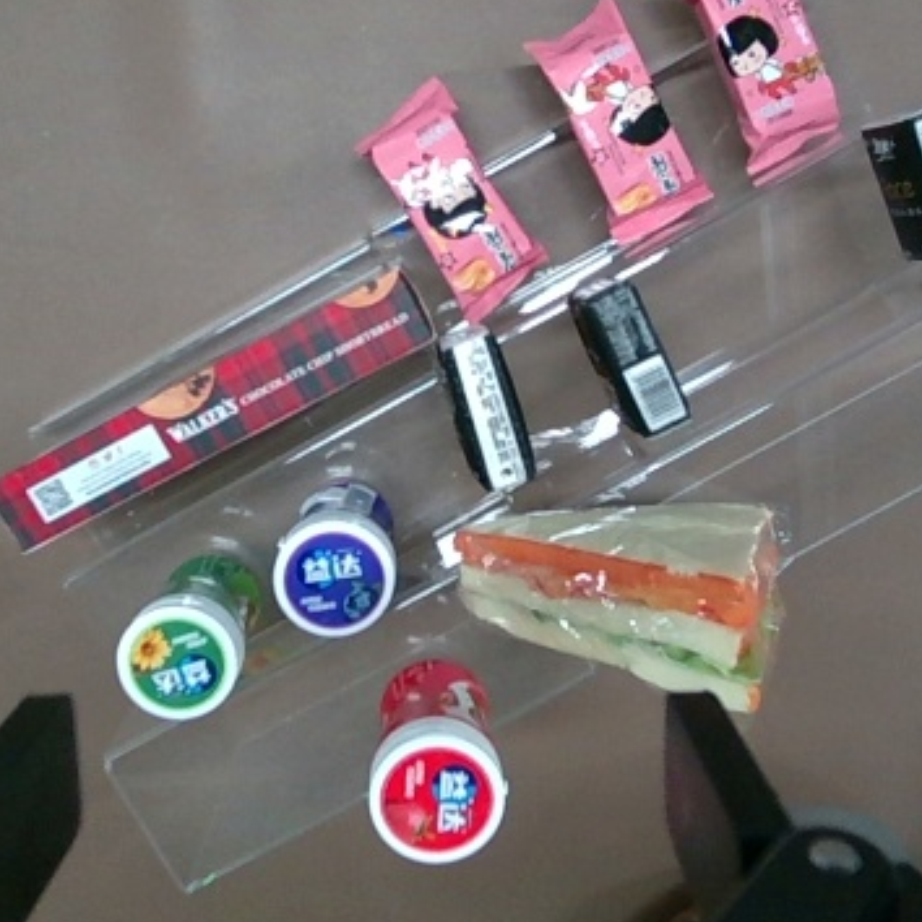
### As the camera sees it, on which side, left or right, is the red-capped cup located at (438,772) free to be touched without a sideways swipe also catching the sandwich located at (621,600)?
left

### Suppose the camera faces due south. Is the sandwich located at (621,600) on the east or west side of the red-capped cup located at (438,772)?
west

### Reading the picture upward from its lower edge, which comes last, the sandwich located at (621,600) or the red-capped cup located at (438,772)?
the sandwich

